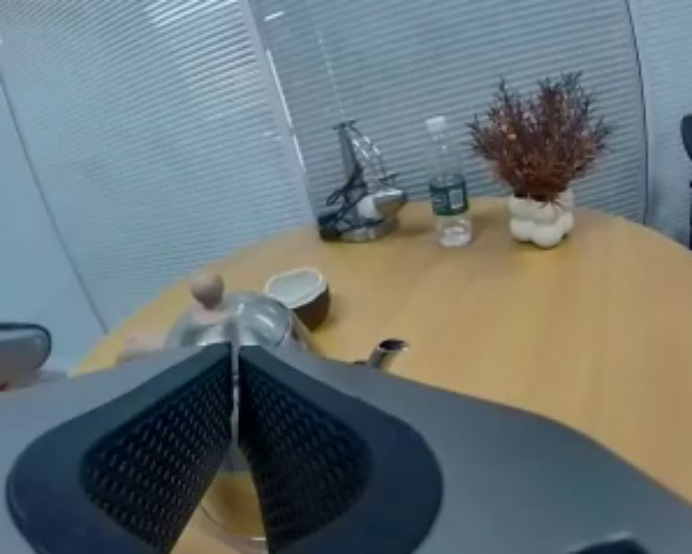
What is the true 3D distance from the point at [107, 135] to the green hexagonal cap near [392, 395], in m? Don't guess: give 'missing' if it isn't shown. missing
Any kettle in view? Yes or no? yes
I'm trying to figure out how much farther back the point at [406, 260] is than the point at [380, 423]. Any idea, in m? 0.575 m
